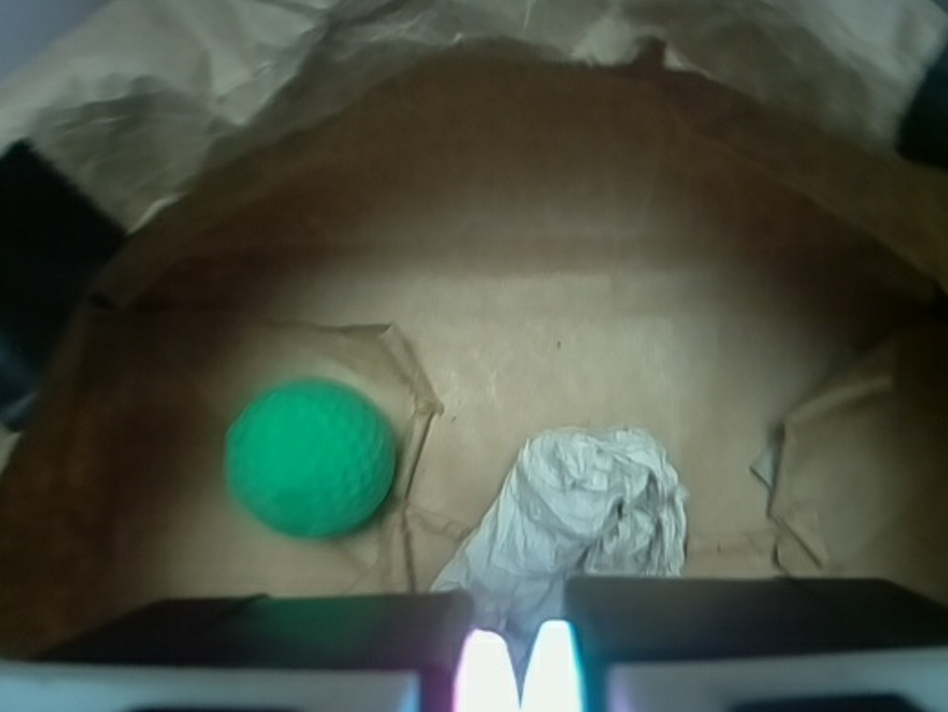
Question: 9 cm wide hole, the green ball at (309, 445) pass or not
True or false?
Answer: True.

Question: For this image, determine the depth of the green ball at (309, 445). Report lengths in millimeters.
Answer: 139

